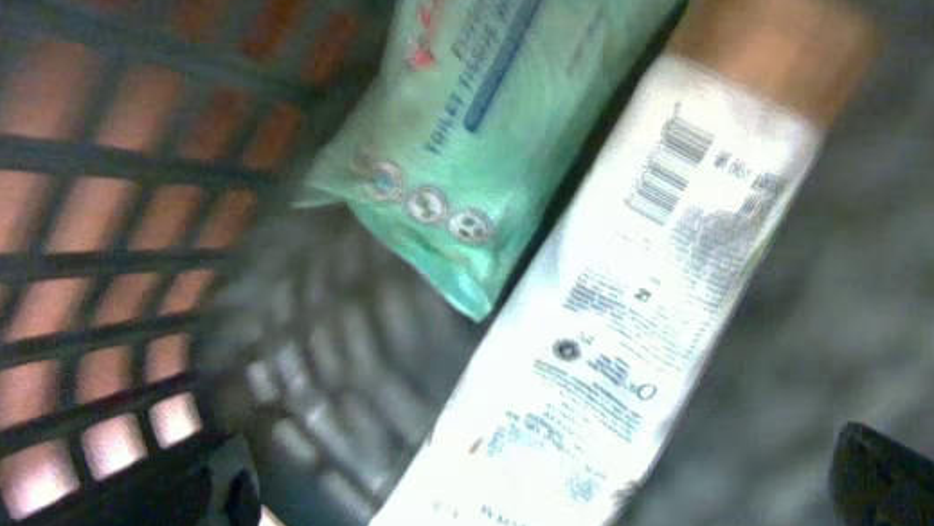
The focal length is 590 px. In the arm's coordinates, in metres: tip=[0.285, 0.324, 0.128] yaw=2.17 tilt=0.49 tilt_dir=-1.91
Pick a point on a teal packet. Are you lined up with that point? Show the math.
Teal packet: pixel (535, 6)
Spot straight below the gripper: (616, 361)
Error right in the picture ≈ -0.027 m
Error up in the picture ≈ 0.100 m
Picture right, in the arm's axes = (cos(yaw), sin(yaw)) = (cos(2.17), sin(2.17)) = (-0.564, 0.826)
Picture up, in the arm's axes = (-sin(yaw), cos(yaw)) = (-0.826, -0.564)
Move = error right × picture right + error up × picture up = -0.027 × (-0.564, 0.826) + 0.100 × (-0.826, -0.564) = (-0.067, -0.079) m
Target = tip + move = (0.285, 0.324) + (-0.067, -0.079) = (0.218, 0.245) m
Length of the move = √((-0.067)² + (-0.079)²) = 0.104 m
Lined up (within 0.02 m)? 0.104 ≥ 0.02, so no
